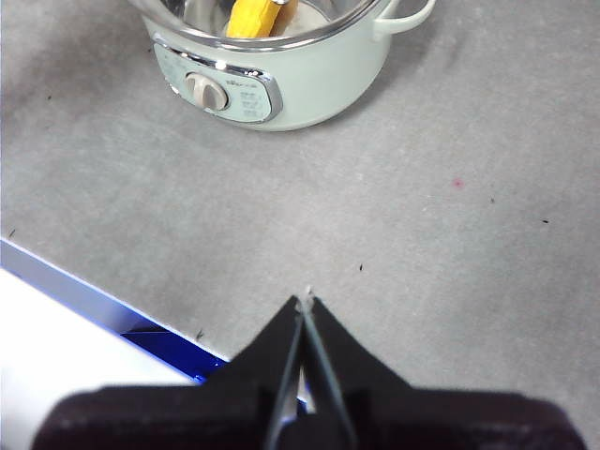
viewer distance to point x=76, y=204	43 centimeters.
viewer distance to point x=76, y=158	45 centimeters.
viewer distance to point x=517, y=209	42 centimeters.
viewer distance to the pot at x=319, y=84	38 centimeters.
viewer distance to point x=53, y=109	47 centimeters.
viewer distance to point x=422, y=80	47 centimeters.
